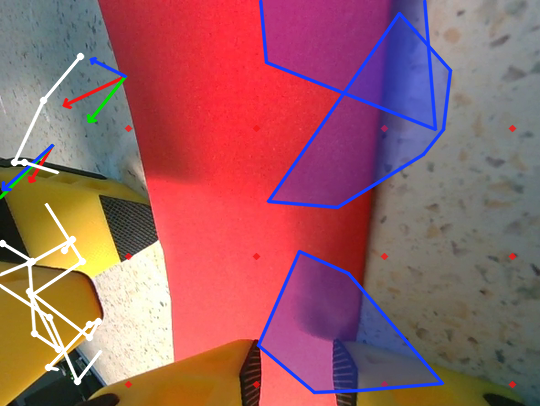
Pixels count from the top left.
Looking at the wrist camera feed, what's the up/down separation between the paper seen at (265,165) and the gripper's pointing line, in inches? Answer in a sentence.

Aligning the fingers with the paper seen at (265,165), as seen in the wrist camera, takes a vertical move of 1.8 in up.

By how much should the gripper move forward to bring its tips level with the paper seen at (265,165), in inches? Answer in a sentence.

The along-axis distance from the fingertips to the paper seen at (265,165) works out to 0.6 in.

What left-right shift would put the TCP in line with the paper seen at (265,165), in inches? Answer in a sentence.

In the left-right direction, the paper seen at (265,165) is displaced from the claw by 0.3 in to the left.

